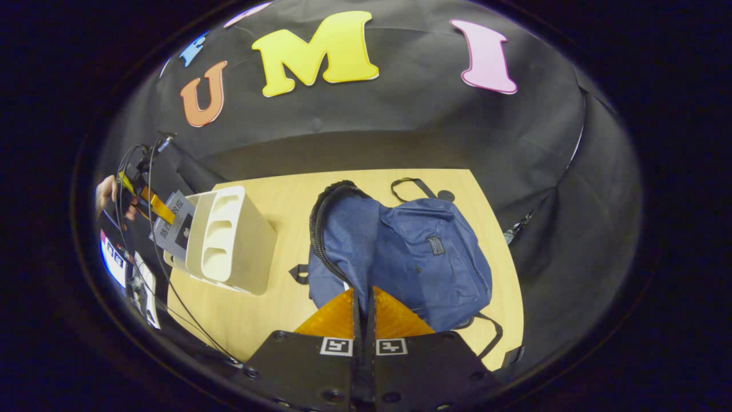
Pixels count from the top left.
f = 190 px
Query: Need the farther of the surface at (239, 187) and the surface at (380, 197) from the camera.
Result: The surface at (380, 197) is deeper.
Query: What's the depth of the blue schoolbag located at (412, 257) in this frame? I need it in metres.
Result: Roughly 0.346 metres from the viewpoint.
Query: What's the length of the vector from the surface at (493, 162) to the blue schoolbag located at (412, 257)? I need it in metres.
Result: My estimate is 0.458 metres.
